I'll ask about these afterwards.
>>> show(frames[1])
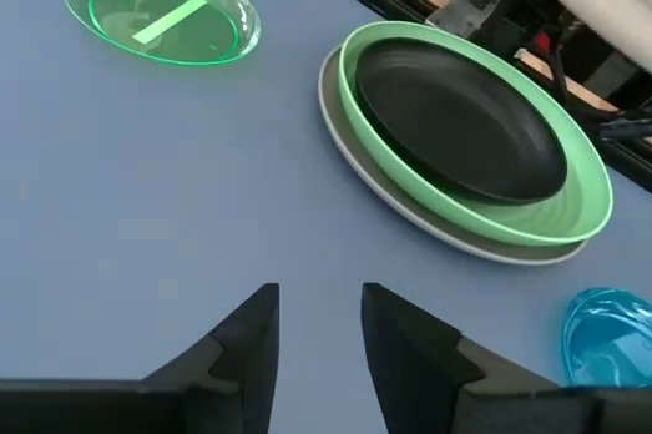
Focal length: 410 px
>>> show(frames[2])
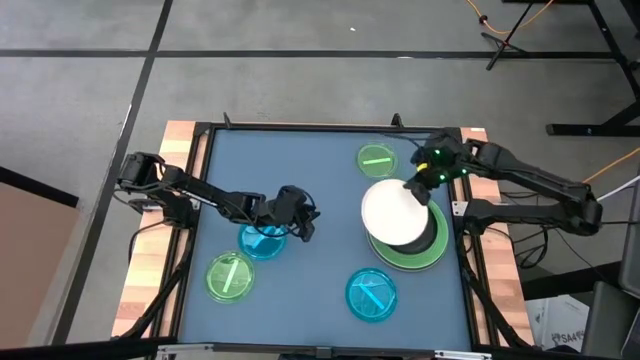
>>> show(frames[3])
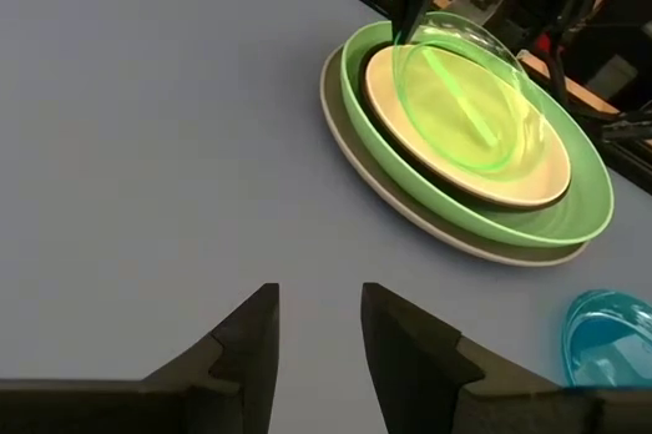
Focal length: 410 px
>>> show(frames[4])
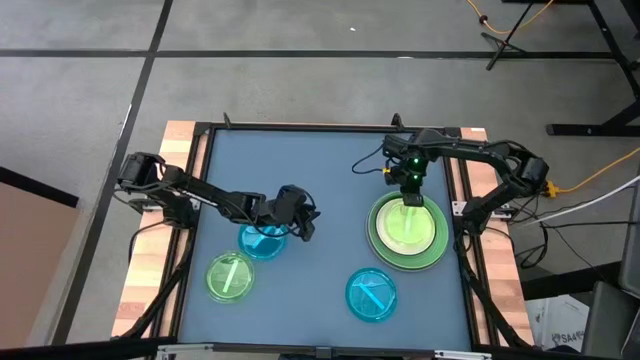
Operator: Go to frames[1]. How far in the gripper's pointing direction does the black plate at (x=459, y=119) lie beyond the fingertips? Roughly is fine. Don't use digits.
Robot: Two hundred seventy-six millimetres
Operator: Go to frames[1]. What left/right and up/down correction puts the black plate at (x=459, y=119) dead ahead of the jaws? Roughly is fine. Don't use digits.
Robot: Right one hundred forty-eight millimetres, up twenty-five millimetres
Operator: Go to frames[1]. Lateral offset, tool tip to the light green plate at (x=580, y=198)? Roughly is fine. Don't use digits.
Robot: Right two hundred thirty-three millimetres
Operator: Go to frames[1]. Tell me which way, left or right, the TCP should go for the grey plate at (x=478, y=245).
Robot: Right
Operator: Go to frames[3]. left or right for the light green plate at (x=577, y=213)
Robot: Right
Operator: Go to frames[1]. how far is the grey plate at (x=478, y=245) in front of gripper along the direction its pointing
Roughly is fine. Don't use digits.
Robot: One hundred fifty-eight millimetres
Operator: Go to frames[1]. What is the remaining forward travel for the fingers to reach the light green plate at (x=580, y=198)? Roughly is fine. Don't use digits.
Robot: Two hundred twenty millimetres
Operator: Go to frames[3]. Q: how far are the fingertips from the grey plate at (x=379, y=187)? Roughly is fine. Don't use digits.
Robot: One hundred eighty-three millimetres
